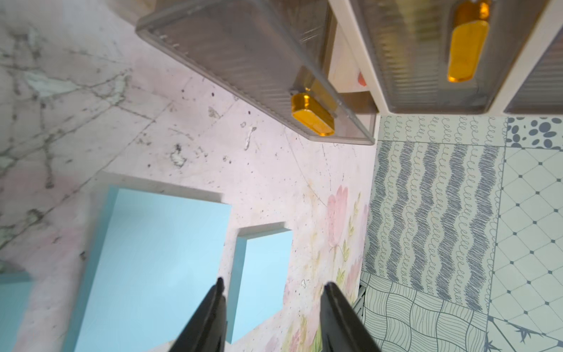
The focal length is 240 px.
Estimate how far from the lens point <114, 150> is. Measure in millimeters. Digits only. 112
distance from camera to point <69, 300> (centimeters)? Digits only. 10.5
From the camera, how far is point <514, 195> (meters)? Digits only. 0.543
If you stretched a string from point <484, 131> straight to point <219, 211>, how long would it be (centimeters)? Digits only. 67.5
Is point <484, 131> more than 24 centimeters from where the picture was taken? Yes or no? Yes
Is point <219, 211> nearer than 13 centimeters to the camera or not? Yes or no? No
